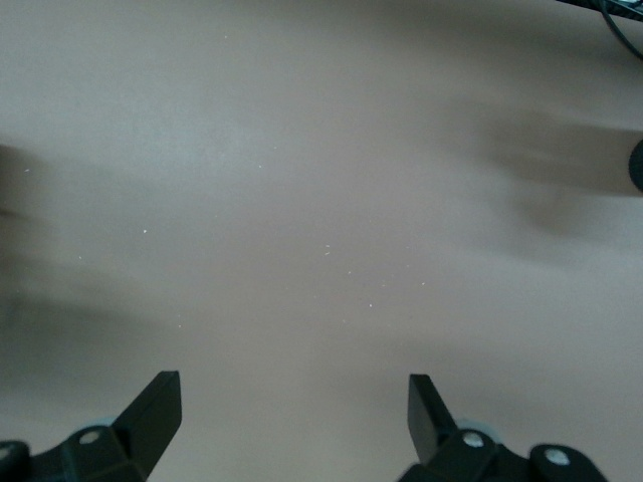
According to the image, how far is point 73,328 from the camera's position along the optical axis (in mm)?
566

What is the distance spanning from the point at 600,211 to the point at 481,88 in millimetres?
252

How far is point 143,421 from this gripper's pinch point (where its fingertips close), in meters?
0.064

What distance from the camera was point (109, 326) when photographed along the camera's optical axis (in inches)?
22.33

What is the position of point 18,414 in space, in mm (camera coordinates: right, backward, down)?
(-453, -572, 255)

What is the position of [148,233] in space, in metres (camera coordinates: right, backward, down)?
(-0.255, -0.561, -0.013)

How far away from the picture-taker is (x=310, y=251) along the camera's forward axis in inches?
22.28

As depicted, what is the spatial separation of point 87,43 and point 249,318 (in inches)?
17.93

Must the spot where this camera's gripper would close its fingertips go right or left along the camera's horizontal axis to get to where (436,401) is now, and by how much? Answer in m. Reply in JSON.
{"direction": "right", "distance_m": 0.047}

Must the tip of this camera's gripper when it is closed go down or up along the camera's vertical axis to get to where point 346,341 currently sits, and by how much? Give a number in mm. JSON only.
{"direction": "down", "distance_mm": 87}

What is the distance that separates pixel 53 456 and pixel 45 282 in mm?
565

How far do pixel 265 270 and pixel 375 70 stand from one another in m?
0.328

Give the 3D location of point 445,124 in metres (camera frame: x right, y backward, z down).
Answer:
(0.176, -0.559, -0.171)

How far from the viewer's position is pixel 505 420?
1.912 feet

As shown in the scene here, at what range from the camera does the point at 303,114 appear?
0.556 metres

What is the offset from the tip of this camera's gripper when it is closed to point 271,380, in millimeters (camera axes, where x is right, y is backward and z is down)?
(-67, -411, 144)

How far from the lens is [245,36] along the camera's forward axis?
1.802ft

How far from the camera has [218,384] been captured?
574mm

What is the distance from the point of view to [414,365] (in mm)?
577

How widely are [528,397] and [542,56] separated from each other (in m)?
0.503

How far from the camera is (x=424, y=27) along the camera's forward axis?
552mm

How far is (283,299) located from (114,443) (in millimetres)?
462
